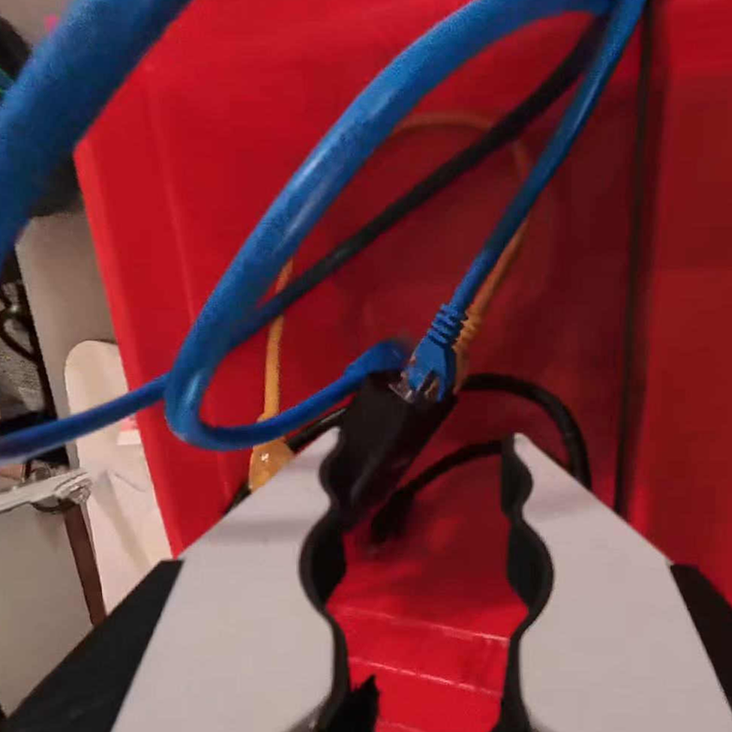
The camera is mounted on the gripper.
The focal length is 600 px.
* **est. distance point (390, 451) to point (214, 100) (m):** 0.119
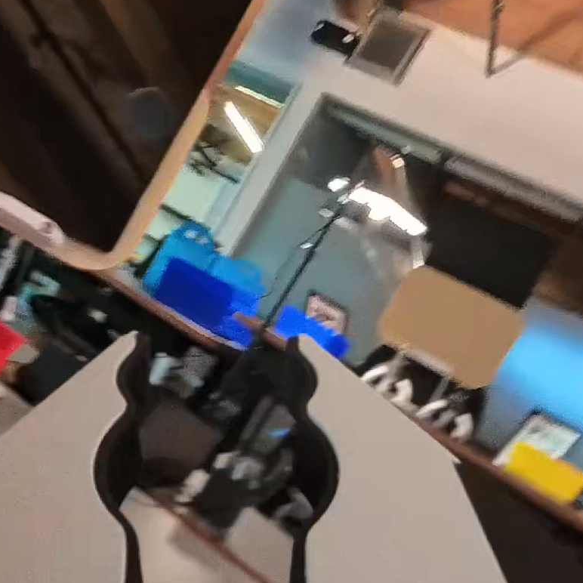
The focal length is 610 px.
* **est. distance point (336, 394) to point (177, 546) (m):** 0.411
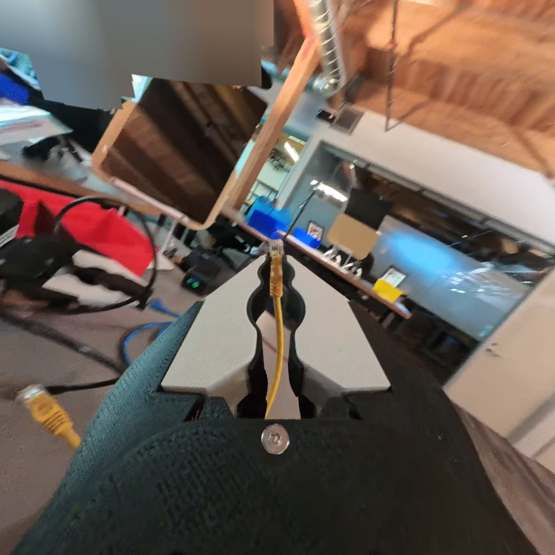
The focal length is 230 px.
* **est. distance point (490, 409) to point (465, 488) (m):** 4.706
